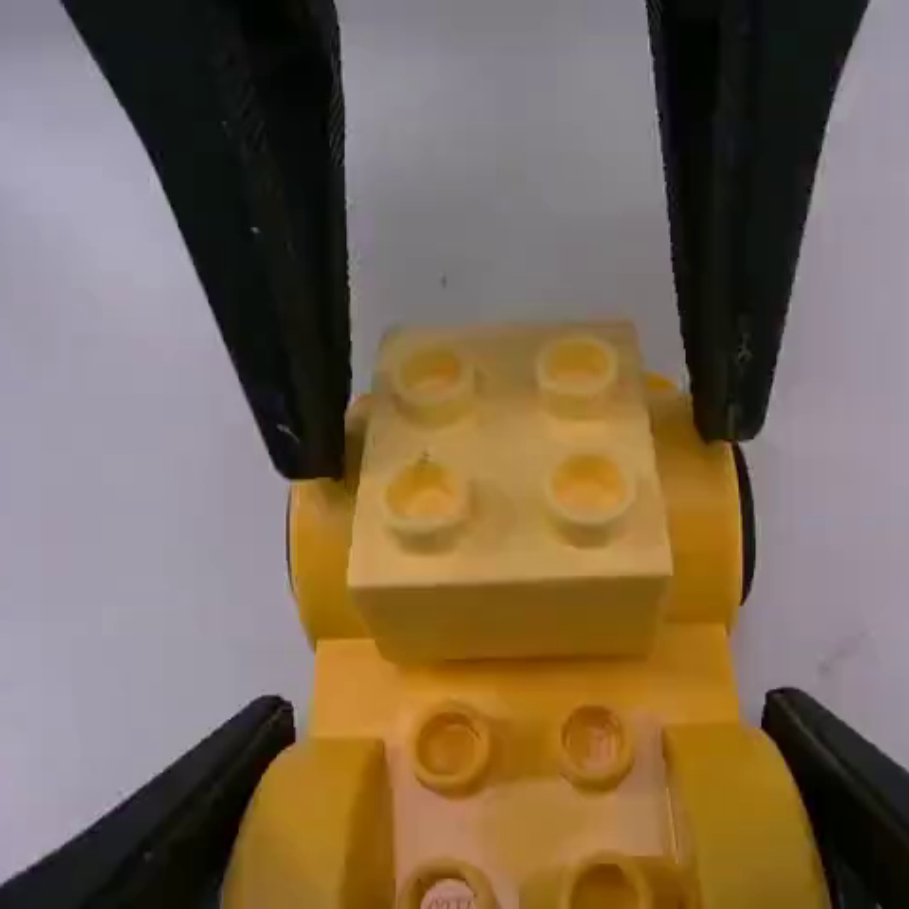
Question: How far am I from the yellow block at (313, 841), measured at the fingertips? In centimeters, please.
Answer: 3.2

